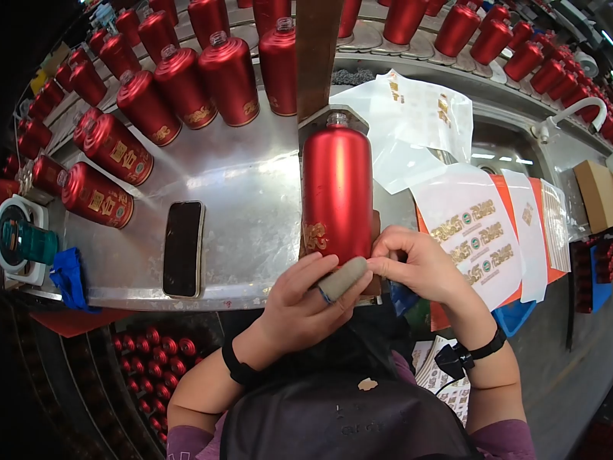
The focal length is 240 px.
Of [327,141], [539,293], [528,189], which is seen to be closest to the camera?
[327,141]

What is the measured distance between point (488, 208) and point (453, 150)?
0.145 m

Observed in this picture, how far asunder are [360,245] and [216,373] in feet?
0.857

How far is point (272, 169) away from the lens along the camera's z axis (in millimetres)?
385

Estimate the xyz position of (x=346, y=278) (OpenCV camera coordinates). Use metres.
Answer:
(0.038, 0.048, 0.228)

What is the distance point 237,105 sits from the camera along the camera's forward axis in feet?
1.160

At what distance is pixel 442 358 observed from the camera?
237 mm

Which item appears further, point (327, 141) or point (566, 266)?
point (566, 266)

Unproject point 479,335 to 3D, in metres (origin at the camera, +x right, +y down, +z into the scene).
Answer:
(0.209, 0.135, 0.213)

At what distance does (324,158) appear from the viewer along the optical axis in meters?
0.256

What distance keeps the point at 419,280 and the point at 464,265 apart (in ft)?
0.597

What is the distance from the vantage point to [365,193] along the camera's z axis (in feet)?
0.869

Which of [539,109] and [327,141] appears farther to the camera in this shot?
[539,109]

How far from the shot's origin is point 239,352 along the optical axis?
0.880 feet

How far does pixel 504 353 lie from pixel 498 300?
0.525ft

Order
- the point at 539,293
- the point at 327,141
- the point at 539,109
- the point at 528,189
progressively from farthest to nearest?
the point at 539,109 → the point at 528,189 → the point at 539,293 → the point at 327,141

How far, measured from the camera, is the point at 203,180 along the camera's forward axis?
38.6 cm

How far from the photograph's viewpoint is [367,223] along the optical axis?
0.266m

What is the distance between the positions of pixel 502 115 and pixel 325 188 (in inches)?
23.07

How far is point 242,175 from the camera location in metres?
0.383

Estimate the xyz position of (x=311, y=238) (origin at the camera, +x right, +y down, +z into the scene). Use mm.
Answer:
(5, 9, 260)

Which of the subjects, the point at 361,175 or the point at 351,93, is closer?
the point at 361,175

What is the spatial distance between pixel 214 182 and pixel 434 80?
0.546 meters
